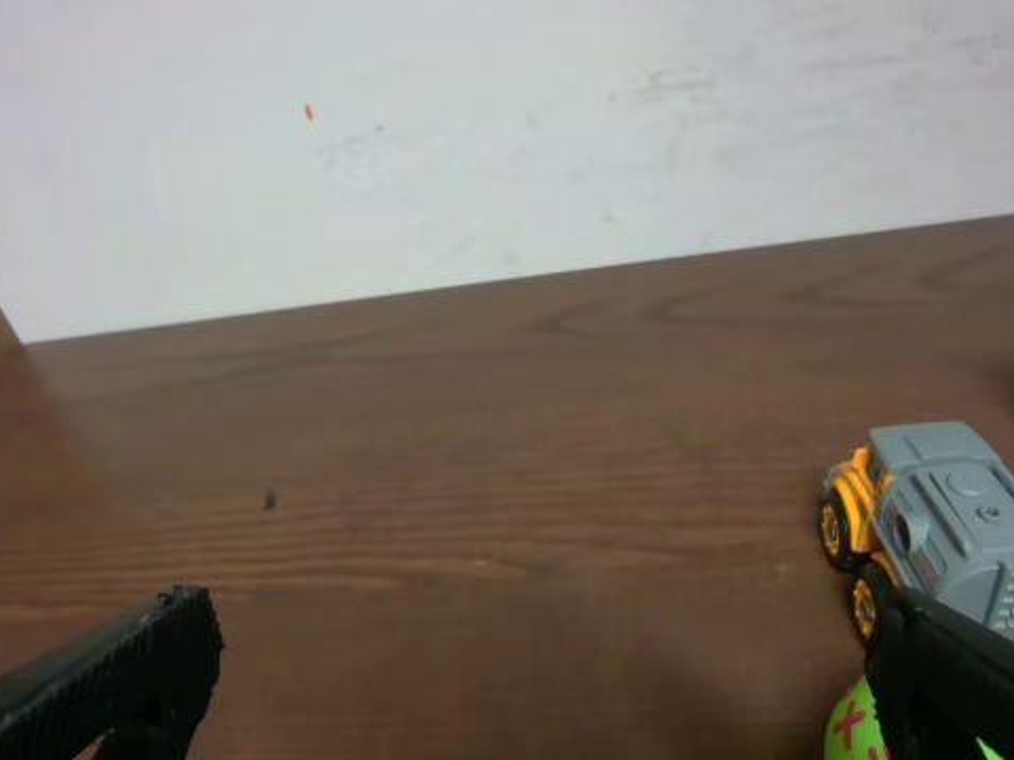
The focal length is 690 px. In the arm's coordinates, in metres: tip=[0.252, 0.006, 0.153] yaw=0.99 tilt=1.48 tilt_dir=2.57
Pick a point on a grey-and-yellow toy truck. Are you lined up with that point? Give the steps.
Grey-and-yellow toy truck: pixel (936, 526)
Going straight down, the gripper lands: below the image
Gap right in the image ~ 0.123 m
Gap up in the image ~ 0.105 m
Image right, in the arm's axes = (cos(yaw), sin(yaw)) = (cos(0.99), sin(0.99)) = (0.549, 0.836)
Image up, in the arm's axes = (-sin(yaw), cos(yaw)) = (-0.836, 0.549)
Move = gap right * image right + gap up * image up = 0.123 * (0.549, 0.836) + 0.105 * (-0.836, 0.549) = (-0.020, 0.160) m
Target = tip + move = (0.252, 0.006) + (-0.020, 0.160) = (0.232, 0.166) m
Distance to move = sqrt((-0.020)**2 + 0.160**2) = 0.161 m
Lined up (within 0.02 m)? 0.161 >= 0.02, so no
